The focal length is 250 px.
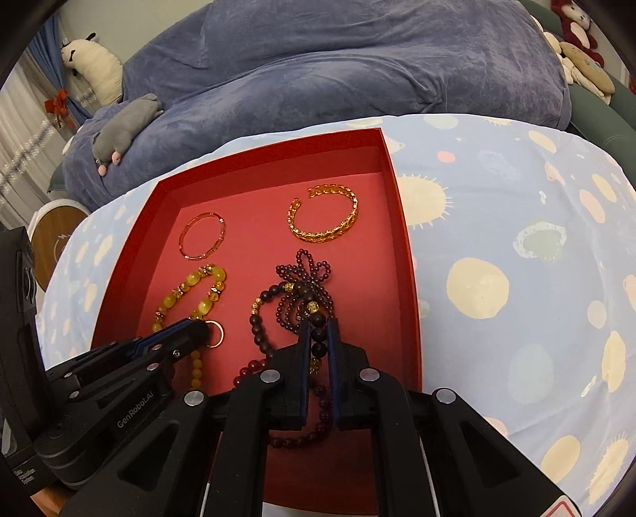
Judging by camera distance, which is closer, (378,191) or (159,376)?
(159,376)

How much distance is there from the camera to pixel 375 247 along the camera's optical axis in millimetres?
173

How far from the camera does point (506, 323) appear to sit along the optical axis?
122 mm

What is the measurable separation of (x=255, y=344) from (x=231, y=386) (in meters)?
0.035

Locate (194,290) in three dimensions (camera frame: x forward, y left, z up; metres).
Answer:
(0.194, 0.108, -0.020)

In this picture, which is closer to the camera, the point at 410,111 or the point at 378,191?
the point at 378,191

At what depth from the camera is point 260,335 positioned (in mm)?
154

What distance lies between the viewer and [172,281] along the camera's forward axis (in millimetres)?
206

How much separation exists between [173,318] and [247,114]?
66.2 cm

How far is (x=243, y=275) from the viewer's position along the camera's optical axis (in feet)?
0.620

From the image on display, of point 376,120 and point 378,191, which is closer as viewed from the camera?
point 378,191

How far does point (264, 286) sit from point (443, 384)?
138 millimetres

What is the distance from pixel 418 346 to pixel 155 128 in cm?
111.6

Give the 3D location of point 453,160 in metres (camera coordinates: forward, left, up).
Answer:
(0.203, -0.134, 0.108)

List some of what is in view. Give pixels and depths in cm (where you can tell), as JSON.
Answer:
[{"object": "red tray", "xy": [402, 222], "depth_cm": 12.2}, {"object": "small gold ring", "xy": [216, 333]}, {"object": "dark wooden bead bracelet", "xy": [258, 318]}, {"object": "dark red bead bracelet", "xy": [313, 421]}]

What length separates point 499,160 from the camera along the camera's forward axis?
0.191 metres

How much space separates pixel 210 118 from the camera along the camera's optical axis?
62.8 cm

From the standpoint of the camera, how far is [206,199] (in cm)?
24.8
